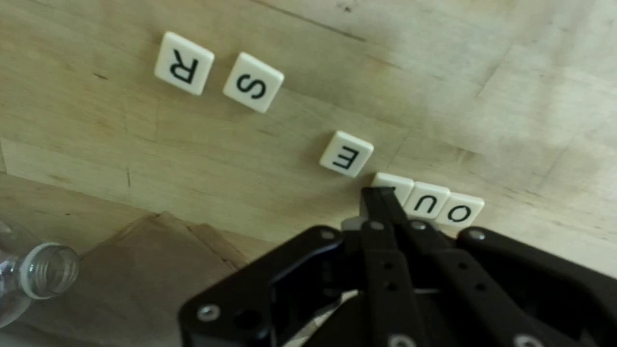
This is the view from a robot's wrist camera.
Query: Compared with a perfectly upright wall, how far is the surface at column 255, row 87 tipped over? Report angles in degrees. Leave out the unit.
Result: 89
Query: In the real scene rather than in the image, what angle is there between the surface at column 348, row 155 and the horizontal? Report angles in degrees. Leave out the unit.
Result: 1
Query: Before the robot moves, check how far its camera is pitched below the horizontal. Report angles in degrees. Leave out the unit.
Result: 52
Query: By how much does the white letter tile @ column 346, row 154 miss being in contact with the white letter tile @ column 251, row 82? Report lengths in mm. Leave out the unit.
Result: 32
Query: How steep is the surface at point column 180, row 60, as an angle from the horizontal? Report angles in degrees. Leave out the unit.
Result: 3
